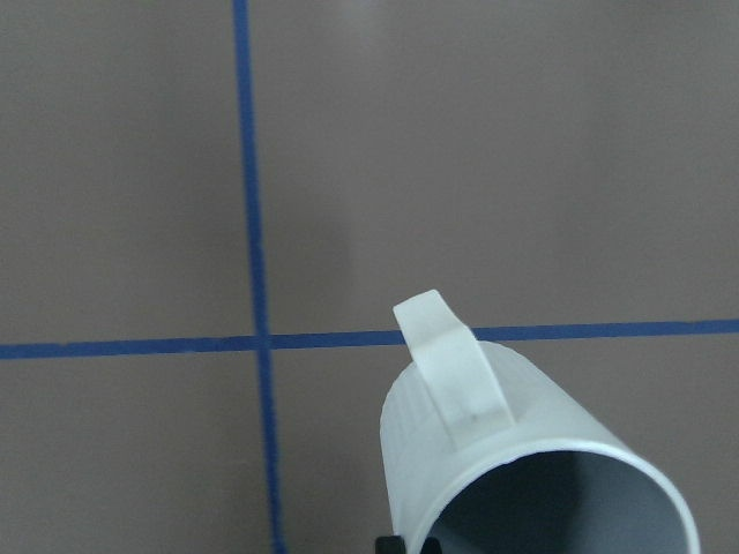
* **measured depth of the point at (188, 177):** 37.1 cm
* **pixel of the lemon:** not in frame
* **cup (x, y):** (486, 427)
